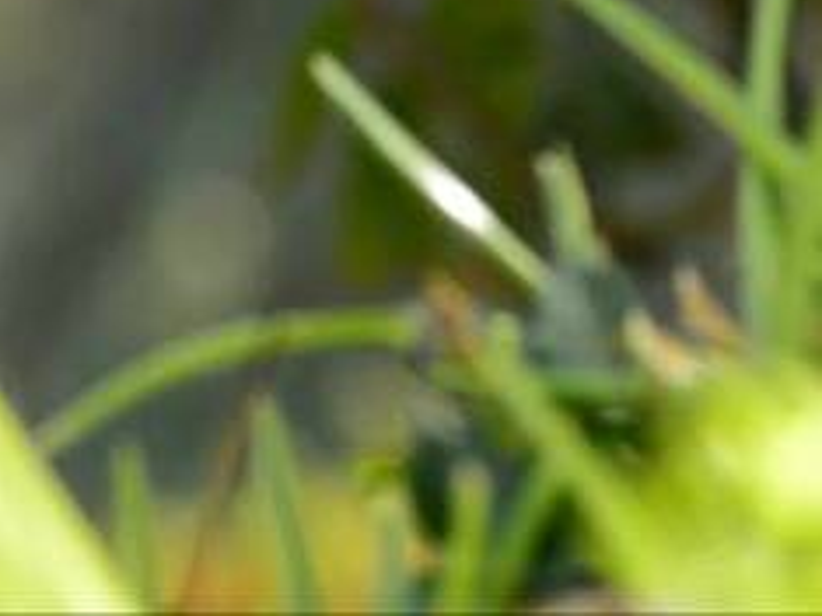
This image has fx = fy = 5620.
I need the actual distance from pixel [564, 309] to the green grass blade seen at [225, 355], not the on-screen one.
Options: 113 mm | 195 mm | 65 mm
65 mm
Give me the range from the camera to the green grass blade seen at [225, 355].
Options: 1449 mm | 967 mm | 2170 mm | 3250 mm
967 mm
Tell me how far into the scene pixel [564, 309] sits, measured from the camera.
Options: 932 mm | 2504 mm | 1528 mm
932 mm
